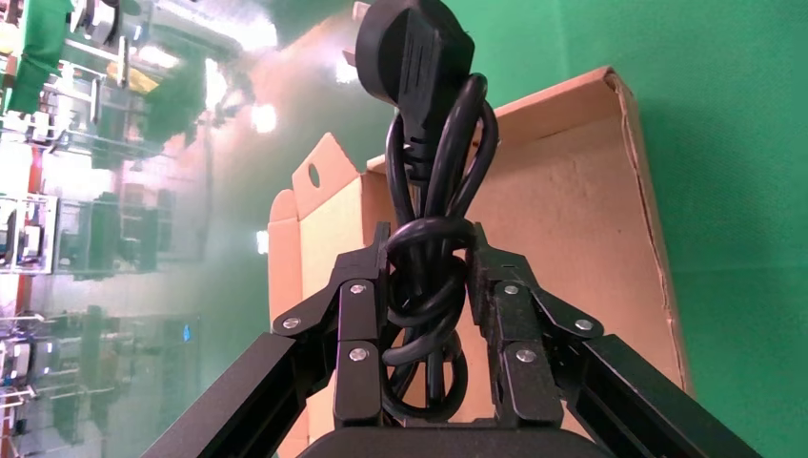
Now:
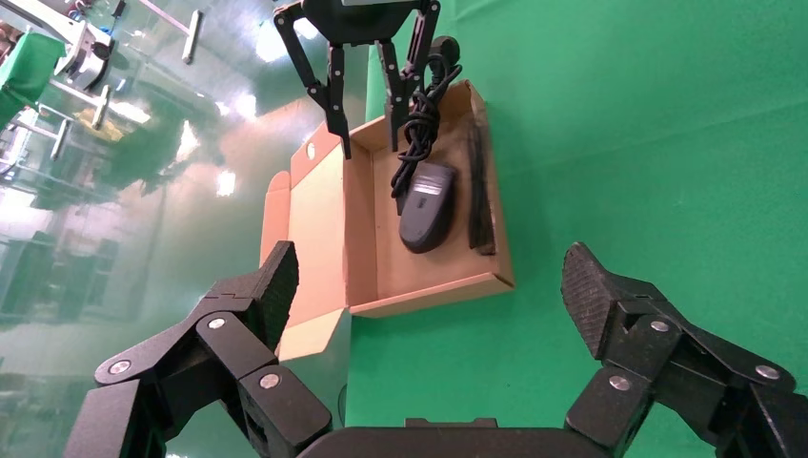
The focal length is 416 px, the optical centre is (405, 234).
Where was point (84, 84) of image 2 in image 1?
[102, 37]
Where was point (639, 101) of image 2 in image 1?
out of view
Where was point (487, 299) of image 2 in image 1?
out of view
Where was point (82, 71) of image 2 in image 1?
[96, 23]
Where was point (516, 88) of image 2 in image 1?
[734, 62]
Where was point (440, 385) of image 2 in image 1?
out of view
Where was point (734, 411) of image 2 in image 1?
on the gripper
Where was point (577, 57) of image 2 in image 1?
out of view
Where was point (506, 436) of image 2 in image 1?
on the gripper
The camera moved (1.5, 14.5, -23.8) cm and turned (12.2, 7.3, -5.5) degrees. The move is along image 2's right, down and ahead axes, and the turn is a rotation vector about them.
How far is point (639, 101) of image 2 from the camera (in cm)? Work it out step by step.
Same point in image 1: out of view, so can't triangulate
Depth: about 39.8 cm
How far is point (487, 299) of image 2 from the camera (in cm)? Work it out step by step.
Same point in image 1: out of view, so can't triangulate
Depth: about 42.7 cm
